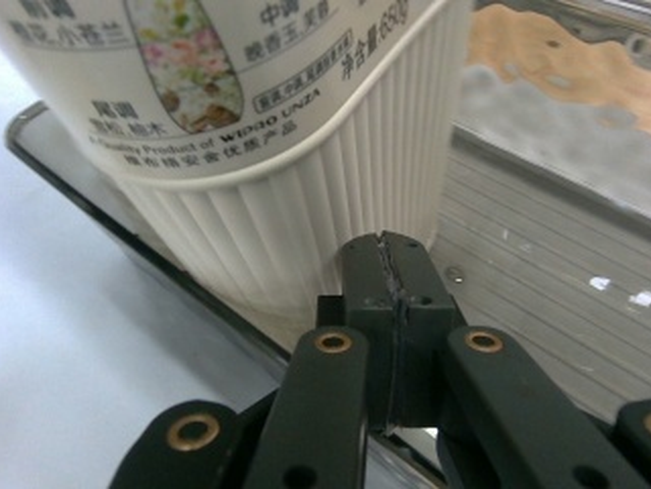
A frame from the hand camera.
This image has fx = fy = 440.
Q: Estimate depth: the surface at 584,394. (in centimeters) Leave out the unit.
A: 15.4
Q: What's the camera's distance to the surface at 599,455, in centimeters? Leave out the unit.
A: 4.8
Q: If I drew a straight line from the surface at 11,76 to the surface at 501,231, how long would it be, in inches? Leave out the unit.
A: 12.1
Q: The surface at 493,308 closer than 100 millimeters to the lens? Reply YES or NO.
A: NO.
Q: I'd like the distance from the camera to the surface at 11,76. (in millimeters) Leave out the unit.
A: 283
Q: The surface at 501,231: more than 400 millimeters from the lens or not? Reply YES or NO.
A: NO.
